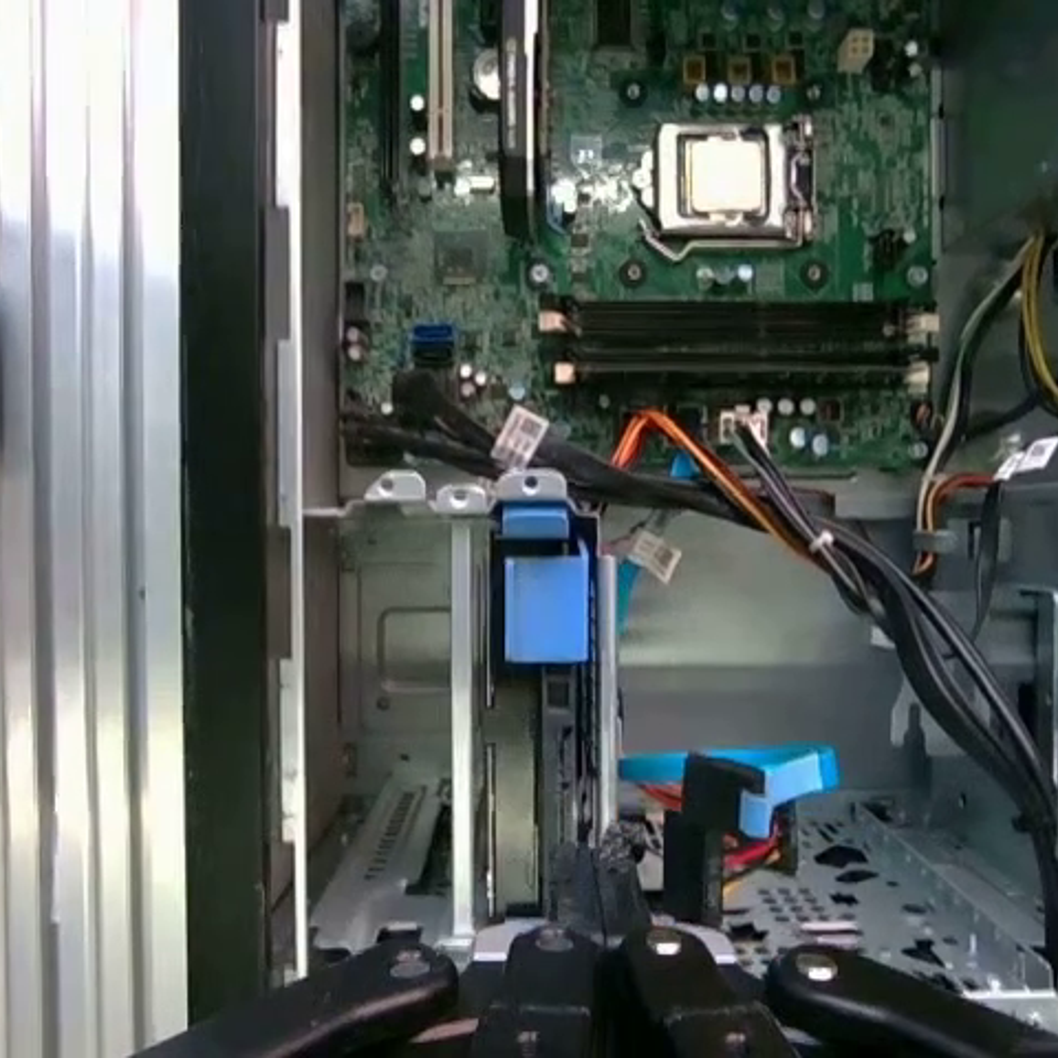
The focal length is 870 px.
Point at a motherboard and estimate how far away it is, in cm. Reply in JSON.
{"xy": [620, 208], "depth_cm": 35.9}
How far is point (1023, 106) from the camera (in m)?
0.311
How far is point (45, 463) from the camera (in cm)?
37.5
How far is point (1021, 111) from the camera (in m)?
0.311
